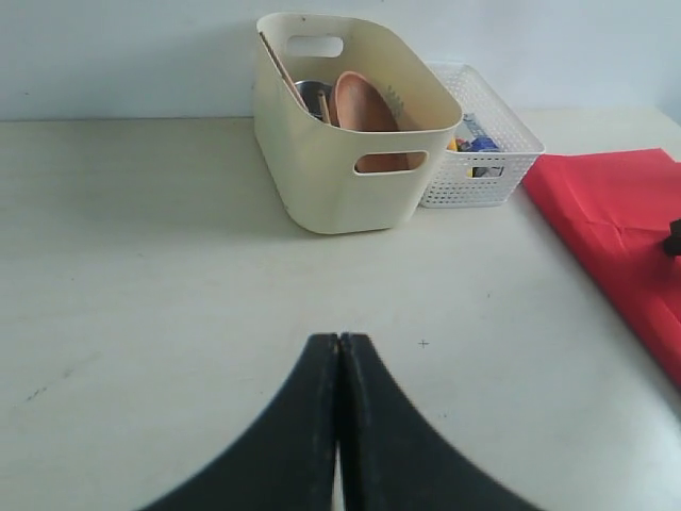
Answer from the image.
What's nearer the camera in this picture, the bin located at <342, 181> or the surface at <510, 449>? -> The surface at <510, 449> is nearer.
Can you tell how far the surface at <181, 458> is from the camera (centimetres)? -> Approximately 37.4 centimetres.
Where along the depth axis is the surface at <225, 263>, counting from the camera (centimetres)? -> About 51.1 centimetres from the camera.
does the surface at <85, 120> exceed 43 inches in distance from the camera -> No
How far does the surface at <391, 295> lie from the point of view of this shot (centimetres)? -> Around 52.5 centimetres.
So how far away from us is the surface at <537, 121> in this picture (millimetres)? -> The camera is 863 millimetres from the surface at <537, 121>.
